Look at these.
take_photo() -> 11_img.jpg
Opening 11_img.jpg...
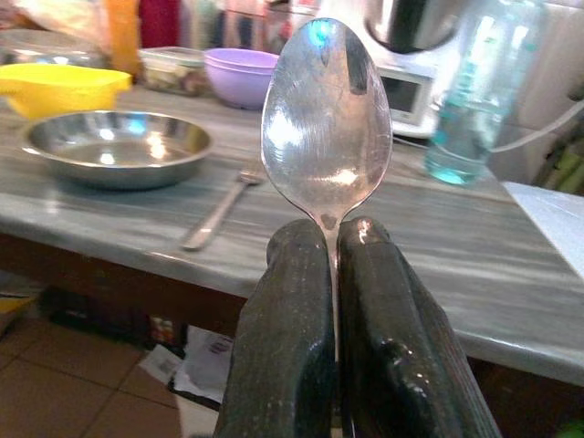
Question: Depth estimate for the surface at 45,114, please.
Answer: Its depth is about 36 cm.

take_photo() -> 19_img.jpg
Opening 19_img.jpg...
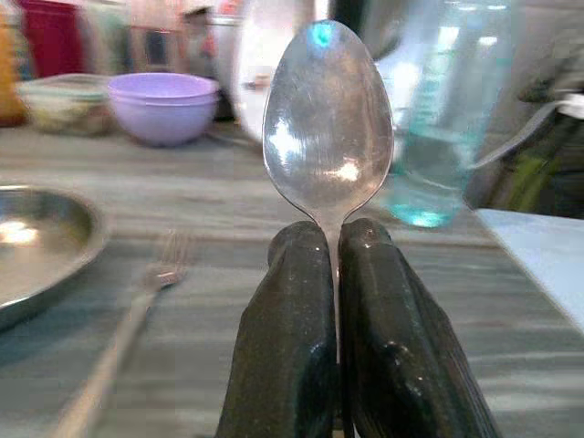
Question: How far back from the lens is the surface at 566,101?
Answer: Estimated at 54 cm.

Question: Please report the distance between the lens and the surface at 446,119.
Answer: 31 cm or so.

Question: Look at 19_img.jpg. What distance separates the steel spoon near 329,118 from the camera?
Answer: Depth: 12 cm.

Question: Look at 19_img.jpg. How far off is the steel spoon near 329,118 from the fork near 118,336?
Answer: 16 cm

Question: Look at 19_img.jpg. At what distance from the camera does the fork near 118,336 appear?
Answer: The fork near 118,336 sits about 19 cm away.

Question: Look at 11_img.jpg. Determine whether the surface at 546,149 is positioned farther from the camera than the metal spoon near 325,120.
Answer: yes

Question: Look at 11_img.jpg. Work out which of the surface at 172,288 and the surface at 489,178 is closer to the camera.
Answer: It's the surface at 172,288.

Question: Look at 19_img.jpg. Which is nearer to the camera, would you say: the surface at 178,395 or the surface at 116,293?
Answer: The surface at 178,395 is closer to the camera.

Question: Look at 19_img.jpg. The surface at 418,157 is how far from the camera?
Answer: Close to 34 cm.

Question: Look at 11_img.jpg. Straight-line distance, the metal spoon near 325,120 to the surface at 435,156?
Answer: The distance is about 37 cm.

